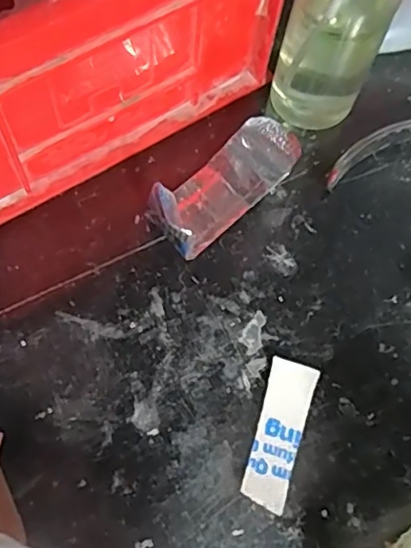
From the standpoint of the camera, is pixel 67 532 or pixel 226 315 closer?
pixel 67 532

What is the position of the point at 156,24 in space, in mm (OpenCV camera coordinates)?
(-16, -82, 188)

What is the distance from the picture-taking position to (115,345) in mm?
215

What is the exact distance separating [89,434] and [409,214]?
14.7 cm

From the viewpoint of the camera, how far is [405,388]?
0.216 m

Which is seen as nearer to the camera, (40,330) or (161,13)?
(161,13)

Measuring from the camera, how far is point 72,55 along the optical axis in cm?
17.7

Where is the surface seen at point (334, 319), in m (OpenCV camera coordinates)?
(0.045, 0.016, 0.223)

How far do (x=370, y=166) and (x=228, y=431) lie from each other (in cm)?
12.0

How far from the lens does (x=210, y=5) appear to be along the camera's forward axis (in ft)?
0.644

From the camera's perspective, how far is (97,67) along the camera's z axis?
0.625 ft

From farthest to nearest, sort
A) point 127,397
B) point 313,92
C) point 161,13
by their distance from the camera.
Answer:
point 313,92 > point 127,397 > point 161,13

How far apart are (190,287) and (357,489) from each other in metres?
0.086

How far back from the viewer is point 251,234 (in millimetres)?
232

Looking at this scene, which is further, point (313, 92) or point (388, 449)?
point (313, 92)

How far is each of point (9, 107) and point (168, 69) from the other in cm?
6.3

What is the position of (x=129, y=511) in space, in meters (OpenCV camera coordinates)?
(-0.025, 0.075, 0.195)

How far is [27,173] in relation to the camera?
21.6cm

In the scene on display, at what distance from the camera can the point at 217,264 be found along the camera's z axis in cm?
22.7

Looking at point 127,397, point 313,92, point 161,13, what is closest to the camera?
point 161,13

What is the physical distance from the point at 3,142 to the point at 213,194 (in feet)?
0.272

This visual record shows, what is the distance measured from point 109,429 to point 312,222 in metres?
0.109

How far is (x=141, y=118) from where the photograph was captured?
22.9cm
